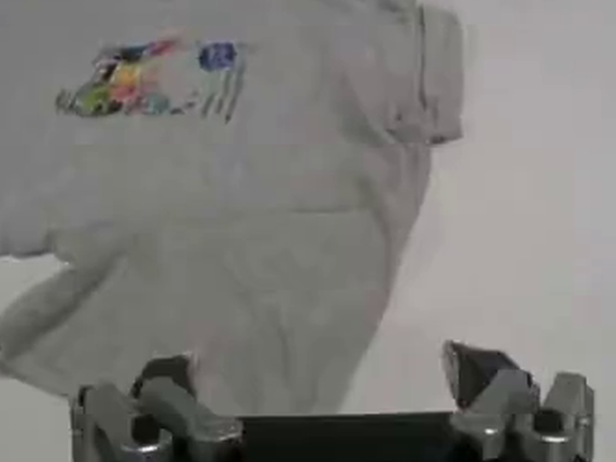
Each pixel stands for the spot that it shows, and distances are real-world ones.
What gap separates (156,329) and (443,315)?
0.14 meters

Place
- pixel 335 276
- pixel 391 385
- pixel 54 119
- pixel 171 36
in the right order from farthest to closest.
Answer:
pixel 171 36 → pixel 54 119 → pixel 335 276 → pixel 391 385

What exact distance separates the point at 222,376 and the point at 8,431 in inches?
3.79

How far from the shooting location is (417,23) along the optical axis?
562mm

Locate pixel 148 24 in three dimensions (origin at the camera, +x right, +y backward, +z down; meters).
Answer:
(-0.161, -0.619, -0.208)

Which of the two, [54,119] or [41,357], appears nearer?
[41,357]

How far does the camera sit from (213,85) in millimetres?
501

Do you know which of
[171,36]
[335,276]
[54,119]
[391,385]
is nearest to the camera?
[391,385]

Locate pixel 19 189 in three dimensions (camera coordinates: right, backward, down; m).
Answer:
(-0.190, -0.403, -0.027)

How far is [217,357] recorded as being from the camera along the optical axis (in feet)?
0.96

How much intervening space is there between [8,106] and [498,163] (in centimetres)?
39.0

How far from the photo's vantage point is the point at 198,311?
315 millimetres

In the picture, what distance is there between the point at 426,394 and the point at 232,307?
0.11 metres

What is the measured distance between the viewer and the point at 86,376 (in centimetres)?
28.9

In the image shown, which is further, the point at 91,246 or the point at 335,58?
the point at 335,58

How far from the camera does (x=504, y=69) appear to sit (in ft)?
1.60

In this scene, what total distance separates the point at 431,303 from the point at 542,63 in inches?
11.13

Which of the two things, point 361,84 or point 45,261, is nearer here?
point 45,261

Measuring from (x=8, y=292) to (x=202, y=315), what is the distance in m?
0.11

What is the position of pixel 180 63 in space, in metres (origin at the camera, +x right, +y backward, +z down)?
(-0.112, -0.540, -0.147)

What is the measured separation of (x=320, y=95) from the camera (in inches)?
18.73

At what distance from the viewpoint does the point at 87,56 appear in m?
0.57

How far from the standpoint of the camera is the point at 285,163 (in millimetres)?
408
